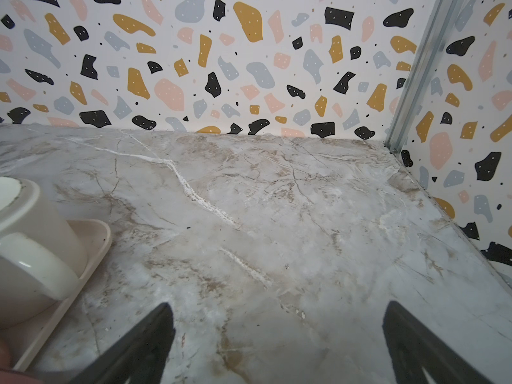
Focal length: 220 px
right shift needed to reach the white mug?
No
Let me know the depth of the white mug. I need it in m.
Around 0.146 m
